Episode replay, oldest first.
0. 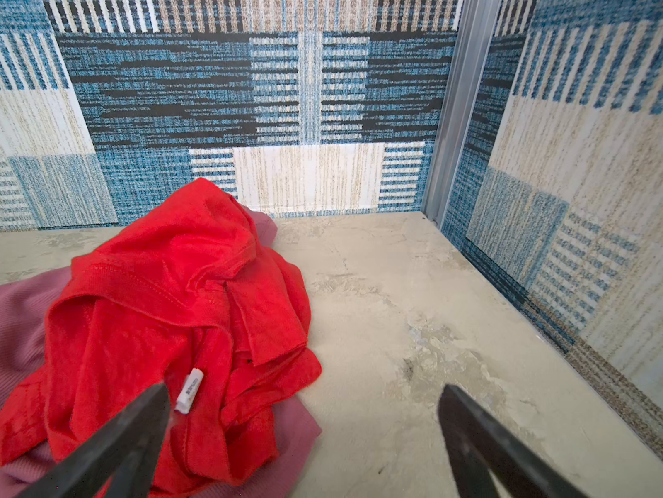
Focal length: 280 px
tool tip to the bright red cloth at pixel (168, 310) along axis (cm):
8.7
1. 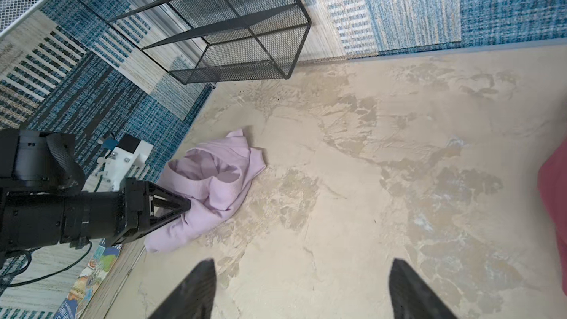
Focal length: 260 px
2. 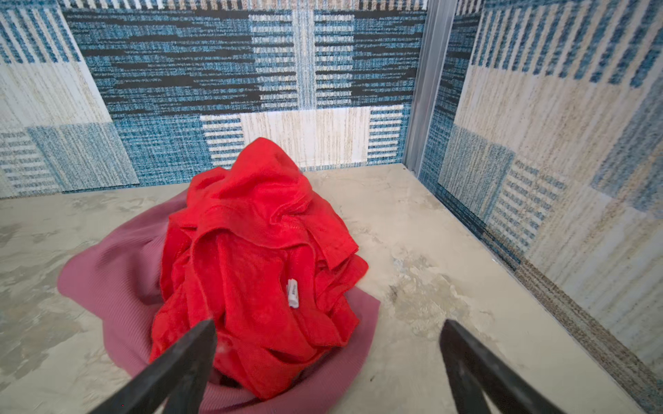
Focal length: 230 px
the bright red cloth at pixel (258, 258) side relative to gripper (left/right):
left
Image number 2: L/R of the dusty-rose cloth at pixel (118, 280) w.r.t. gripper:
left
